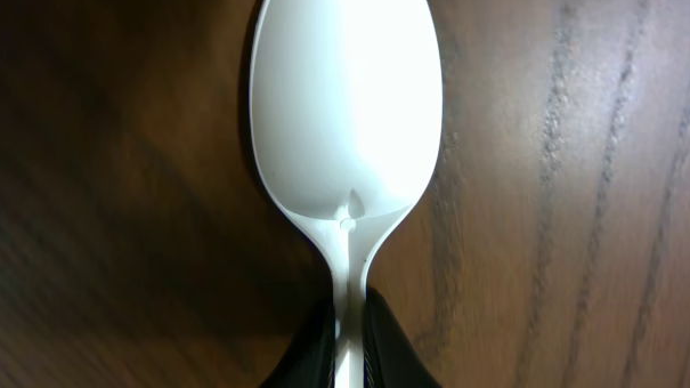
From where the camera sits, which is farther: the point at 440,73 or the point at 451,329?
the point at 451,329

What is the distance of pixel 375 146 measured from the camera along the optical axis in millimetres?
72

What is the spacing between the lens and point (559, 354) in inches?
4.00

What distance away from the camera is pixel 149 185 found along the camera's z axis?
81 millimetres

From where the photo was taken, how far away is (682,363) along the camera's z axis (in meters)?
0.102

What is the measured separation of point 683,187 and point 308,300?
0.088 metres

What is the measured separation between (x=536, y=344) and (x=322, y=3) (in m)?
0.099

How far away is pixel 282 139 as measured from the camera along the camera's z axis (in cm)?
7.2

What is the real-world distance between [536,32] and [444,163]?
0.029 meters

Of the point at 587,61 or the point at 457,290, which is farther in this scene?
the point at 457,290

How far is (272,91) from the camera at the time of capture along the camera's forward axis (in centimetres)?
6.8

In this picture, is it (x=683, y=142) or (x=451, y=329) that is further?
(x=451, y=329)

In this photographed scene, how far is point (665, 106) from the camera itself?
0.236ft

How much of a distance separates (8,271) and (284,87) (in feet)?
0.284

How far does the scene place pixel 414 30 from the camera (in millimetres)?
64

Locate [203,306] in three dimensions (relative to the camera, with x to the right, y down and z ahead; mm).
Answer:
(-37, 29, 96)

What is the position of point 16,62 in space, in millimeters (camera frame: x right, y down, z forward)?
(-63, -25, 70)

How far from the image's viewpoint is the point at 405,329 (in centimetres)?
9.8

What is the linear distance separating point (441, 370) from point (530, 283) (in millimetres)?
36

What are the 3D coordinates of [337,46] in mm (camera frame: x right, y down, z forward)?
(-1, -26, 64)

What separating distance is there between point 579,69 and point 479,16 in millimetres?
22
